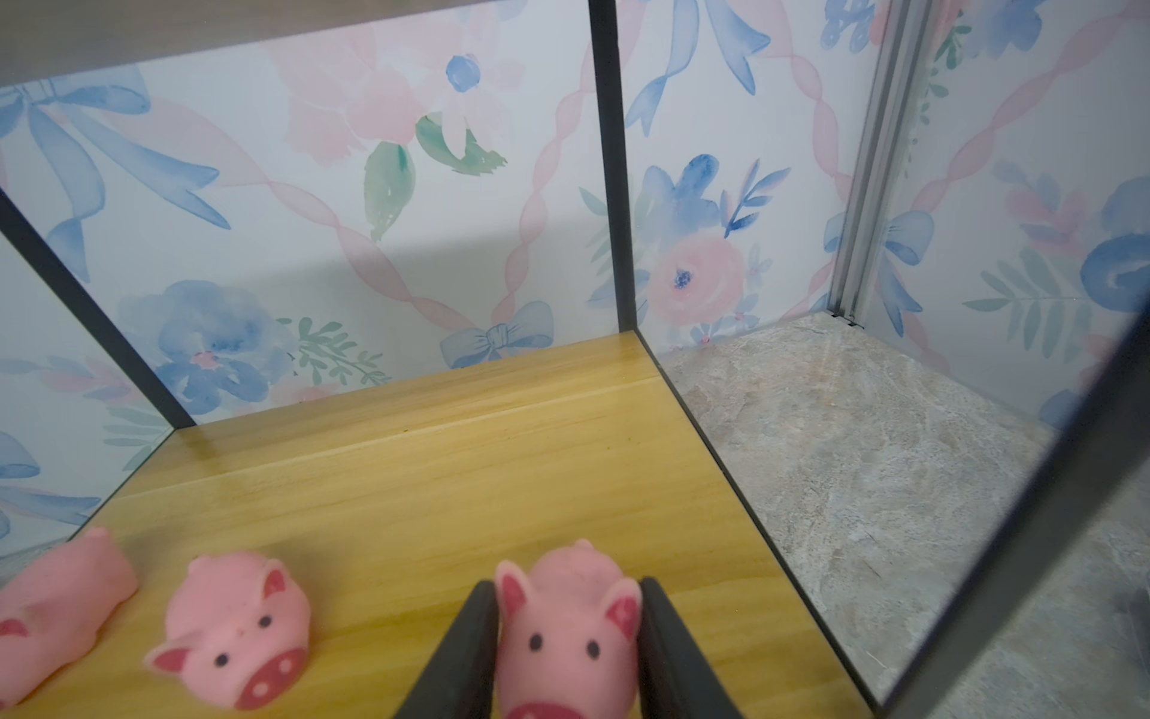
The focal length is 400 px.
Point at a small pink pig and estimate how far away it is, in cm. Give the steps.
Pixel: (237, 622)
Endpoints: (171, 600), (306, 659)
Span in pixels = sqrt((306 - 171)^2 + (659 - 600)^2) = 147 px
Real span: about 4.4 cm
Depth = focal length * real span / span in pixels = 400 * 4.4 / 147 = 12.0 cm
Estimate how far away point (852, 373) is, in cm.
46.1
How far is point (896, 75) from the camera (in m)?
0.453
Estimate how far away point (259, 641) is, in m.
0.113
